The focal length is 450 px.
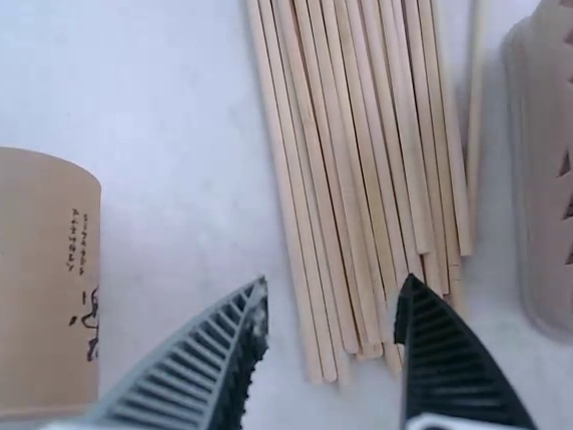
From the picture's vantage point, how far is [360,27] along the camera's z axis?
20.4 cm

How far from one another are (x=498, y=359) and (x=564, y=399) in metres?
0.027

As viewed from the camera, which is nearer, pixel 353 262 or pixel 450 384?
pixel 450 384

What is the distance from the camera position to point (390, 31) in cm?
20.3

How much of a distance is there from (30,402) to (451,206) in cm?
16.0

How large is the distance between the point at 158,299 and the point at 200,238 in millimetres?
30

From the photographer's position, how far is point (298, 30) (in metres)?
0.208

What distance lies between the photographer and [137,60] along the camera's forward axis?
0.215 metres

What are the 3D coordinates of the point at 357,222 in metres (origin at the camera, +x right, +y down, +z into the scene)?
(0.029, 0.003, 0.183)

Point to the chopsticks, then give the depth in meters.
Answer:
(363, 148), 0.192 meters

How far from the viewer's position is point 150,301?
0.188 meters

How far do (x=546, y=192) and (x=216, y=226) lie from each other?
13.0cm

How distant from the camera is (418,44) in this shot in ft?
0.662

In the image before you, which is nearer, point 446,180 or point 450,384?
point 450,384

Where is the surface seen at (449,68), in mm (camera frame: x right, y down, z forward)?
(72, -64, 198)

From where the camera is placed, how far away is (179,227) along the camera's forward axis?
194 millimetres

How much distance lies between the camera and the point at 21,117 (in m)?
0.213

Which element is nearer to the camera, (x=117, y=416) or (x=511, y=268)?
(x=117, y=416)
